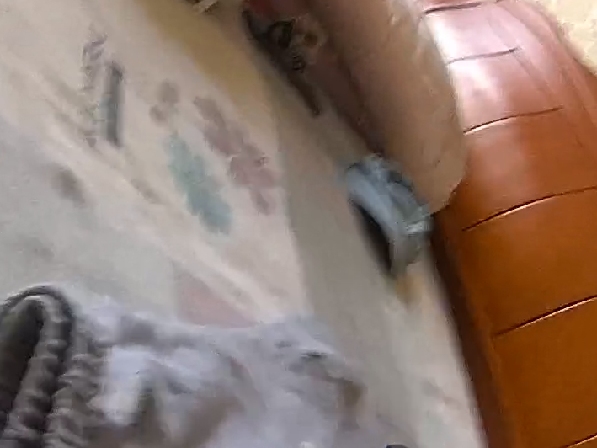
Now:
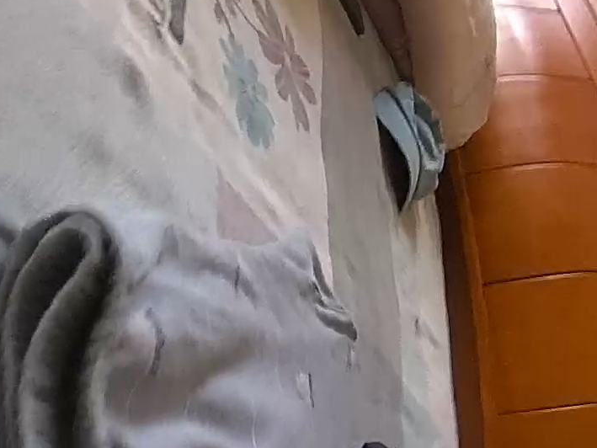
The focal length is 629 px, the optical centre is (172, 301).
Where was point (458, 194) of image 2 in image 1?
[452, 253]
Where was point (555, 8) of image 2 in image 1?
[510, 49]
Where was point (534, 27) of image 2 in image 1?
[495, 72]
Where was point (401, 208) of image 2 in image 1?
[390, 276]
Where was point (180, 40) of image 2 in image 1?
[118, 144]
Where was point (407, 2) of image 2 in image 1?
[360, 76]
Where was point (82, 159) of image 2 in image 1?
[24, 261]
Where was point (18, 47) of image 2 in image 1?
out of view
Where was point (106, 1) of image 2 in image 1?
[34, 117]
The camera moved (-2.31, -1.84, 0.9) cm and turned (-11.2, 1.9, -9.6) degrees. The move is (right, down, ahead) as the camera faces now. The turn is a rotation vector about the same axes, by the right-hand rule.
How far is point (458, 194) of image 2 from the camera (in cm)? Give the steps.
Same point in image 1: (452, 253)
Lens distortion: too large to triangulate
Depth by eye ≈ 119.2 cm
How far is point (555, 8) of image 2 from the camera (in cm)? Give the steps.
Same point in image 1: (510, 49)
Lens distortion: too large to triangulate
Depth by eye ≈ 131.6 cm
